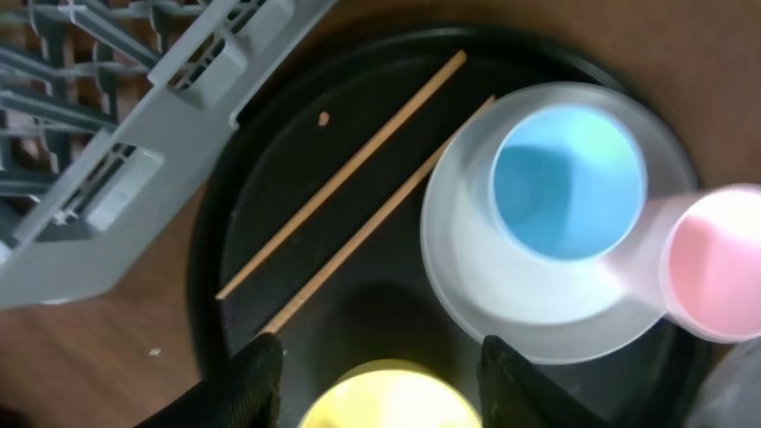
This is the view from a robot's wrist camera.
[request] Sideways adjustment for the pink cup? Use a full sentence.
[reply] To be in line with the pink cup, the fingertips should slide 6.1 inches to the right.
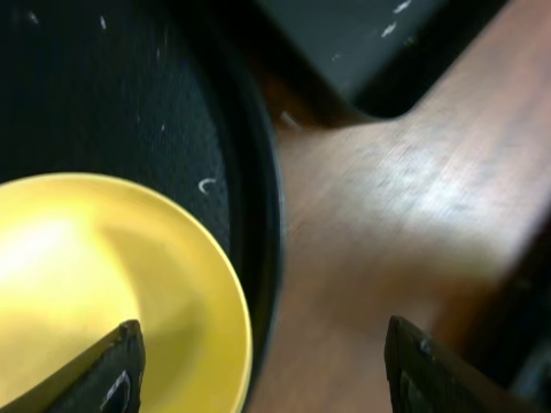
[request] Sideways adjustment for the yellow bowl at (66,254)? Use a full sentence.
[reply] To be in line with the yellow bowl, the fingertips should slide 3.3 inches to the left.
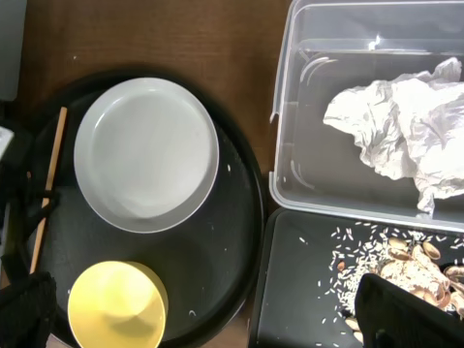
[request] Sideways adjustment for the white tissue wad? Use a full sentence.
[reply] To be in line with the white tissue wad, the fingertips should slide 8.5 inches to the right.
